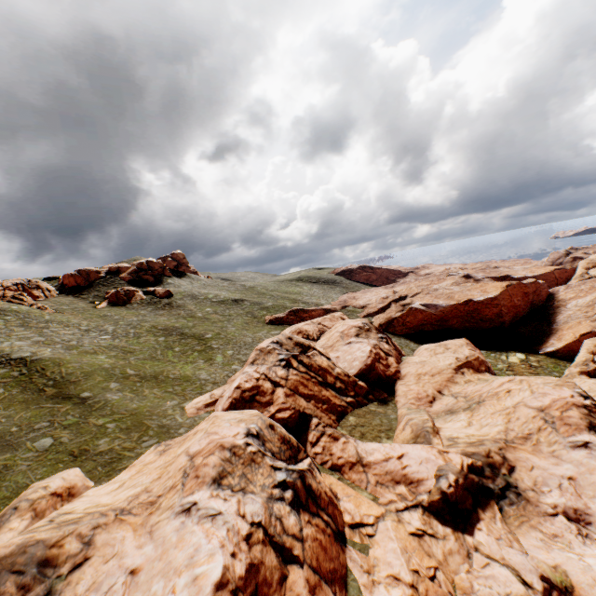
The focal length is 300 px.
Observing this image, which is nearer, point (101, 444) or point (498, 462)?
point (498, 462)

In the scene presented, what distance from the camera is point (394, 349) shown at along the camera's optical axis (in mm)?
43875

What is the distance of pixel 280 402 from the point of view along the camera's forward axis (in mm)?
28109

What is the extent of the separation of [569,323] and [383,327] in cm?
3061

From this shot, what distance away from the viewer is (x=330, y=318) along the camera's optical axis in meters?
57.8

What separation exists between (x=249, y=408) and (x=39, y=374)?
77.1 ft

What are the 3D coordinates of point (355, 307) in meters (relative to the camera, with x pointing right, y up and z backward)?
(13.85, -2.36, -72.06)

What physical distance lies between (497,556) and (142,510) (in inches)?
803

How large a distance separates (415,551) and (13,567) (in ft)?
68.5

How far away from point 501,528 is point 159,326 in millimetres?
50876

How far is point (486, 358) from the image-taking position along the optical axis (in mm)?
47594

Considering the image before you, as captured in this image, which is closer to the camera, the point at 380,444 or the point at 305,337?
the point at 380,444

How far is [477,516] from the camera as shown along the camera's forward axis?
65.0 ft

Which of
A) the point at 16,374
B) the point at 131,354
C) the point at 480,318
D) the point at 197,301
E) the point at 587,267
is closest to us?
the point at 16,374

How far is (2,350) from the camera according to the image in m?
34.5

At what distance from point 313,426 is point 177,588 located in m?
17.2

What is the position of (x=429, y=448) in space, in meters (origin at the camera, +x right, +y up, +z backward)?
(10.65, -12.15, -24.08)

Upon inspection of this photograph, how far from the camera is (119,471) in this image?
73.9ft

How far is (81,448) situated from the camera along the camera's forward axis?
24.1m

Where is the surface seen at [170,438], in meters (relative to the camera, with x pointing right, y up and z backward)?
(-11.23, -12.38, -26.33)

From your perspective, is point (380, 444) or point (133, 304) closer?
point (380, 444)

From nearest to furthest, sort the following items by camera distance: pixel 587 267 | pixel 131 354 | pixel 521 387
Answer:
pixel 521 387
pixel 131 354
pixel 587 267

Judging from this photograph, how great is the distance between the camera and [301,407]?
2848 cm
